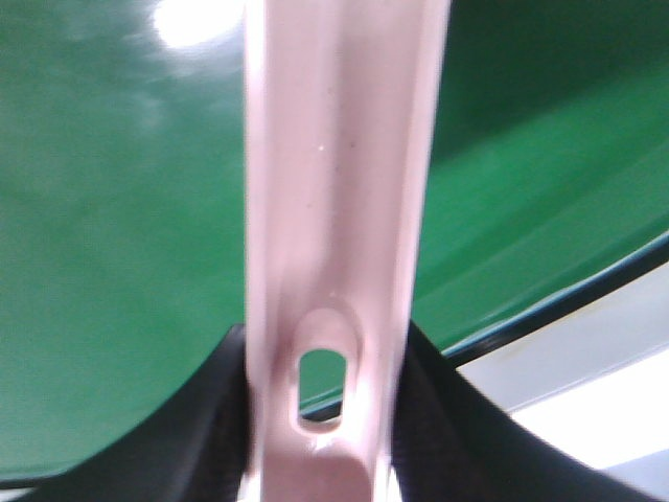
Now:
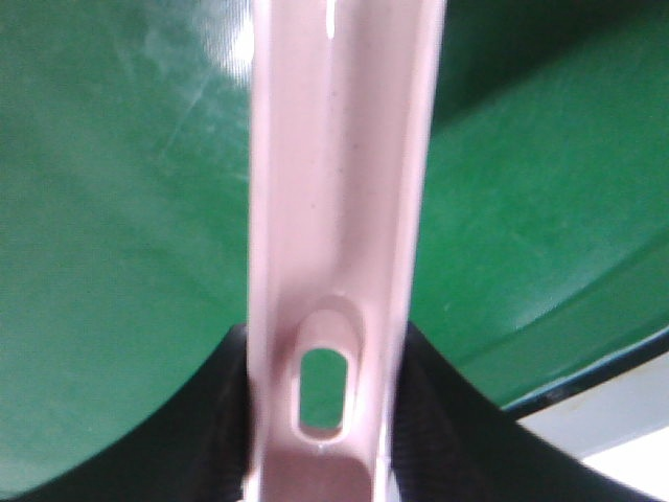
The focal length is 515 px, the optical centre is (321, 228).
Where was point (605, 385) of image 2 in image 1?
[544, 330]
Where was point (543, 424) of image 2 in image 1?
[474, 375]
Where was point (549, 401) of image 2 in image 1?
[481, 350]
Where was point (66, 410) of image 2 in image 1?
out of view
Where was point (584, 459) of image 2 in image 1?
[518, 413]
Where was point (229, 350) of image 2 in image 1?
on the gripper
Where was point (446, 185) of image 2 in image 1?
hidden
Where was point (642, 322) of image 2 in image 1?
[589, 256]
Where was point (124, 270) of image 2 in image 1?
out of view
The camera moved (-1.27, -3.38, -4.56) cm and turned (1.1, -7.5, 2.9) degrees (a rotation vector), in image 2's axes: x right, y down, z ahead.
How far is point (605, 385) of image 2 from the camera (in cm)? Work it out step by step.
In image 1: (544, 330)
Lens distortion: small
With the camera's turn undone = (544, 330) rotated by (-1.1, 7.5, -2.9) degrees = (636, 334)
Disparity in y = 334 − 385 = -51 px
Pixels from centre = 334 − 228 = 106 px
Depth = (focal length × move down − pixels from centre × move ahead) ÷ disparity = (515 × (-3.38) − 106 × (-4.56)) ÷ (-51) = (-1740.7 − (-483.36)) ÷ (-51) = -1257.34 ÷ (-51) = 24.7 cm
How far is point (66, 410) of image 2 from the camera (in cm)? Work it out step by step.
In image 1: out of view, so can't triangulate
Depth by eye ≈ 37.1 cm
